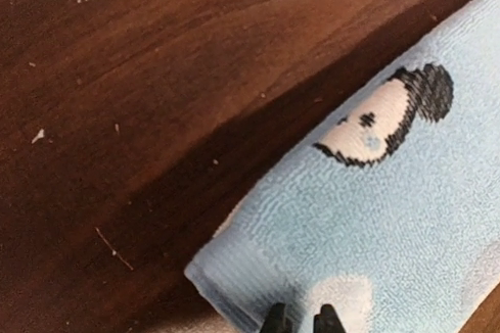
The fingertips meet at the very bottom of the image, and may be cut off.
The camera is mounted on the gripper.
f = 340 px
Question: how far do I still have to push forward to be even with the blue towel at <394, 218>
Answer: 0.033m.

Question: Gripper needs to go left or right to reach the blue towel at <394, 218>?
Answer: My answer: right.

